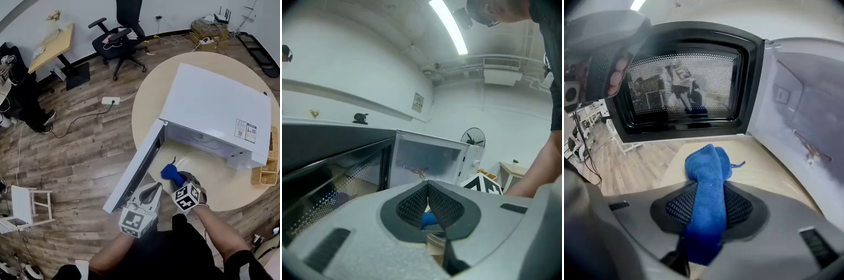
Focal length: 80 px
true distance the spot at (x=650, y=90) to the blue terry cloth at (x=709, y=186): 0.20 m
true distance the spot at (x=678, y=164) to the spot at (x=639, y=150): 1.50 m
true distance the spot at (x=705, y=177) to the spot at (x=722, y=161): 0.03 m
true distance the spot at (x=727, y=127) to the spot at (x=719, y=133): 0.03 m
